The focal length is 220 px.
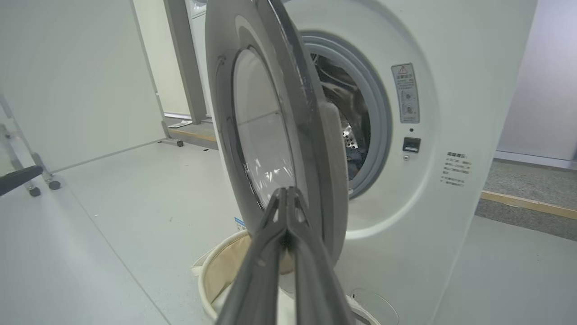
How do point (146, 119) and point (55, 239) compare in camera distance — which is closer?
point (55, 239)

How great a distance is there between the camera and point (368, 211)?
43.1 cm

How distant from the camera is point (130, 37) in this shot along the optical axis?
181.1cm

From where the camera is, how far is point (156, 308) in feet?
2.031

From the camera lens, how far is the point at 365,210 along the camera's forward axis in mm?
437

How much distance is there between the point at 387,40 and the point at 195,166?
1558 millimetres

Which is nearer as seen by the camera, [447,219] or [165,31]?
[447,219]

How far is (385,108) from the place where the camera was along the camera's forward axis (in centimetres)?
34.2

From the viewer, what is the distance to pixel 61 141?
5.337 feet

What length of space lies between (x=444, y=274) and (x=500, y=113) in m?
0.268

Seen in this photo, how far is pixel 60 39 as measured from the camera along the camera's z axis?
4.860ft

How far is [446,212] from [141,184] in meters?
1.606

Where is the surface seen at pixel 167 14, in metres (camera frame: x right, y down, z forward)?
(-1.004, -1.244, 1.844)

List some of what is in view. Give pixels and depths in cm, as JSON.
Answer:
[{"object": "washing machine", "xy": [432, 202], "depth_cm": 33.2}]

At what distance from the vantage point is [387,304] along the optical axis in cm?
45.7

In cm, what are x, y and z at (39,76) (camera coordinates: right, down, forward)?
(-170.9, -58.4, 144.6)

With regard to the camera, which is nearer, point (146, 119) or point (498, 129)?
point (498, 129)

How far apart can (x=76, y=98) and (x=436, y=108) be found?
2.288 metres
